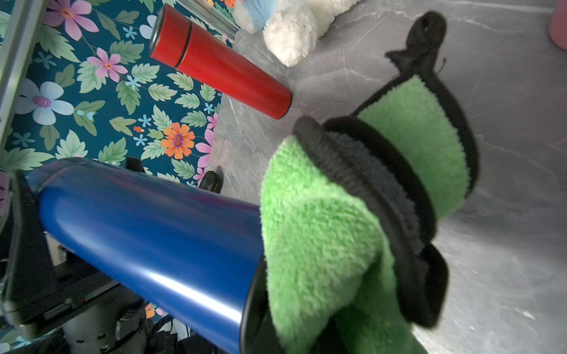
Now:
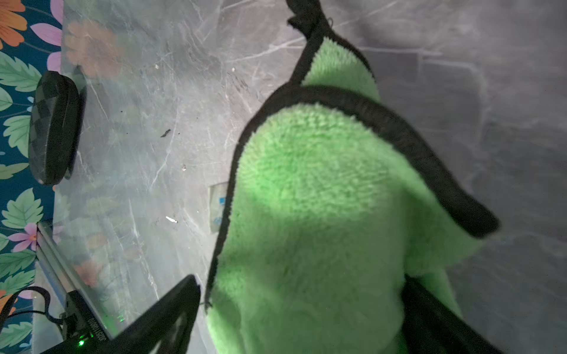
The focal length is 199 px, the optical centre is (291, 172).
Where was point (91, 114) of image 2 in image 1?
[227, 192]
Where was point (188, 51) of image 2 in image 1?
hidden
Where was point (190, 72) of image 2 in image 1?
hidden
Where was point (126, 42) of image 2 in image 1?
[252, 158]
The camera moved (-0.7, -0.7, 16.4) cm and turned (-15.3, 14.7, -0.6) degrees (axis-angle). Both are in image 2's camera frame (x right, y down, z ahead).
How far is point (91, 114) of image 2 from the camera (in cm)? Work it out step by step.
In image 1: (227, 192)
Lens distortion: small
Without the rotation = (227, 192) rotated by (15.3, -14.7, 0.6) degrees = (163, 136)
Parallax in x = 163 - 91 = 72 px
Pixels from centre = 163 - 291 = -128 px
Depth = (focal length × move right - pixels from centre × move ahead) / parallax = (199 × (-0.7) - (-128) × 16.4) / 72 = (-139.3 - (-2099.2)) / 72 = 1959.9 / 72 = 27.2 cm
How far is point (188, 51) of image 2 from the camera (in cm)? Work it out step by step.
In image 1: hidden, so can't triangulate
Depth ≈ 17.3 cm
